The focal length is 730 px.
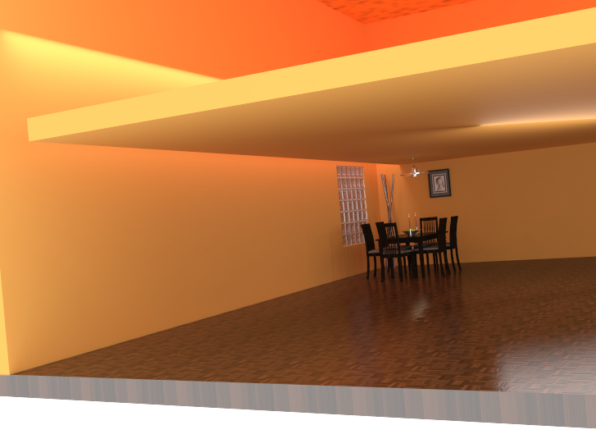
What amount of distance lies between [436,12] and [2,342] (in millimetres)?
8986

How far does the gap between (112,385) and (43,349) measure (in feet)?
3.55

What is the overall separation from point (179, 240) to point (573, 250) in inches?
258

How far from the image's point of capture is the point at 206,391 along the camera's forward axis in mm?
4670

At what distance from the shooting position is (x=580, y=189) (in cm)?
1106

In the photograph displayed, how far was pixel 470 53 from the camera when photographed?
3783 millimetres

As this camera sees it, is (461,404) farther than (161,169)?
No

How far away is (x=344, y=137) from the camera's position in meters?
6.97

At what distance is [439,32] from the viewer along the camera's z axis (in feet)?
39.1

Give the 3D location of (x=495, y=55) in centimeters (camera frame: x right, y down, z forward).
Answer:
(101, -86, 373)

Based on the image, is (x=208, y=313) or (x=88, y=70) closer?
(x=88, y=70)

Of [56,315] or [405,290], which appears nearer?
[56,315]

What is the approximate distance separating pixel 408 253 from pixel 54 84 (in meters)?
5.52

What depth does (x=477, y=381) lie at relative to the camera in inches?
159

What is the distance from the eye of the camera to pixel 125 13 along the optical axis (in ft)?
22.9

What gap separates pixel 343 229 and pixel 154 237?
459cm

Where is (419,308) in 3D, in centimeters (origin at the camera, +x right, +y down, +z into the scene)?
(118, 83, 708)

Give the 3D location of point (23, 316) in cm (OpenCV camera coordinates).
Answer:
(-213, 72, 565)

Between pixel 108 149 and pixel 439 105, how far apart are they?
3.08 m

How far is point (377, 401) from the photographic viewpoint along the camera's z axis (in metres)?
4.13

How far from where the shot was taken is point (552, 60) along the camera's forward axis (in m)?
3.88

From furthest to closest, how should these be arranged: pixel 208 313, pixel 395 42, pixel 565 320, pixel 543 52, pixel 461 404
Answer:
pixel 395 42
pixel 208 313
pixel 565 320
pixel 461 404
pixel 543 52

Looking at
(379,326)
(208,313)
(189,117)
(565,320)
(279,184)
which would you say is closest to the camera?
(189,117)
